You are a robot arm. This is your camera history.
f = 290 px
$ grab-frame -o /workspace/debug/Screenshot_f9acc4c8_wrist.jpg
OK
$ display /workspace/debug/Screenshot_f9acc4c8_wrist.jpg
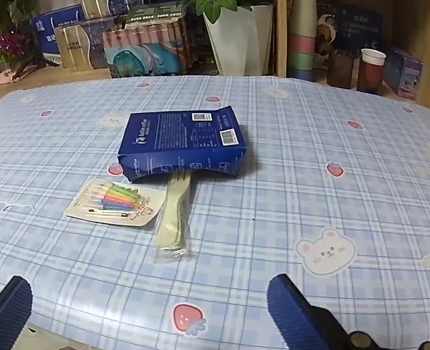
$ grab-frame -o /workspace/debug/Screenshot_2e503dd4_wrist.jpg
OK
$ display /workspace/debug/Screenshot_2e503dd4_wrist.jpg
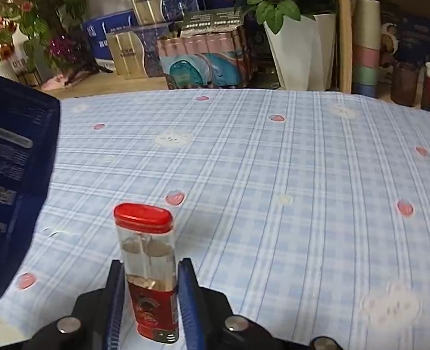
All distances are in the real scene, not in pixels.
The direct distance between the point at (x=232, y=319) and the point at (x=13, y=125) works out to 0.179 metres.
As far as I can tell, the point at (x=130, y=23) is 0.893 metres from the camera.
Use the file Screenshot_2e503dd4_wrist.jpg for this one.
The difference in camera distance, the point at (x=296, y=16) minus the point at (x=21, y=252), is 0.293 metres.
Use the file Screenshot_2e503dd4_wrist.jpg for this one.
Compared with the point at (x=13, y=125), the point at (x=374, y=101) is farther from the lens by 0.387 metres.
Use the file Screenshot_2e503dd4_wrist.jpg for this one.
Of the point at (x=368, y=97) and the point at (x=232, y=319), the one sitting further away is the point at (x=368, y=97).
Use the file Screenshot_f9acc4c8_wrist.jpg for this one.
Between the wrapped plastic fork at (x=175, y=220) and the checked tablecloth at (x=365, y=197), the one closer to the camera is the wrapped plastic fork.
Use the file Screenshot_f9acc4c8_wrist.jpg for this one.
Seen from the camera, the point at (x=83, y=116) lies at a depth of 0.518 metres.
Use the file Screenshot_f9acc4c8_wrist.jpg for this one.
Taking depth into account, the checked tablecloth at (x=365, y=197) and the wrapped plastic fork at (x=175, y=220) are 0.240 metres apart.
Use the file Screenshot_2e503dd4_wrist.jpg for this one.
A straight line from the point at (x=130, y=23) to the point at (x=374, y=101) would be 0.793 metres long.
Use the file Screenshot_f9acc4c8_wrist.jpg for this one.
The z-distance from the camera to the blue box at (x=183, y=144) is 0.351 metres.
